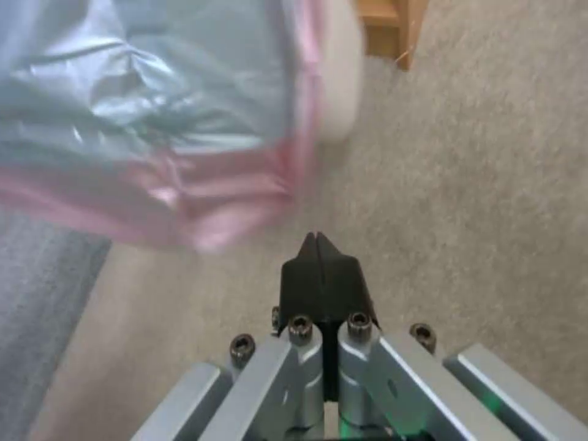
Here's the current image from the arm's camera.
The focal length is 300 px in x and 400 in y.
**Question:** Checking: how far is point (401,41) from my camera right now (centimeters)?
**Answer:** Measured from the camera, point (401,41) is 44.1 cm away.

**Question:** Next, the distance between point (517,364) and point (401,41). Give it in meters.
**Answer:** Taking depth into account, point (517,364) and point (401,41) are 0.347 m apart.

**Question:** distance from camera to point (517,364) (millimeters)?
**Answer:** The z-distance from the camera to point (517,364) is 300 mm.

